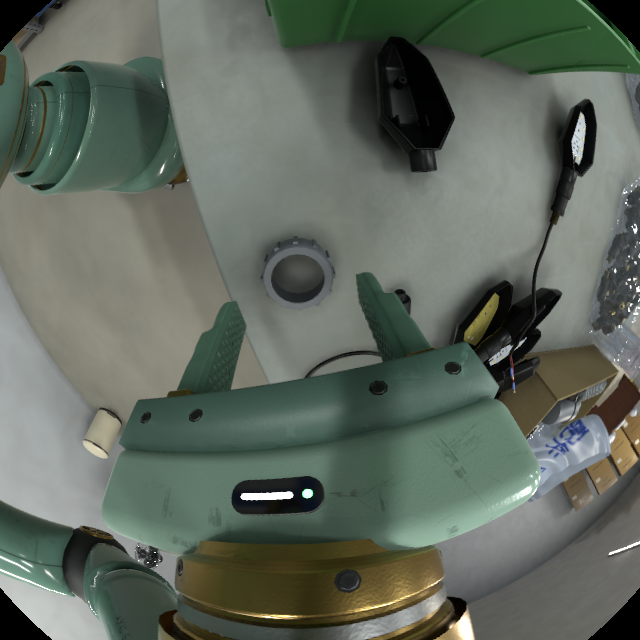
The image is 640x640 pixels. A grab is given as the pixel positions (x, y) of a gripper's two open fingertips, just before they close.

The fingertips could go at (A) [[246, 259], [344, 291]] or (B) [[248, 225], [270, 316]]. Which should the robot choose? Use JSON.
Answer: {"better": "A", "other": "slips"}

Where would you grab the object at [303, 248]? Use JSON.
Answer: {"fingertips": [[249, 271], [346, 271]]}

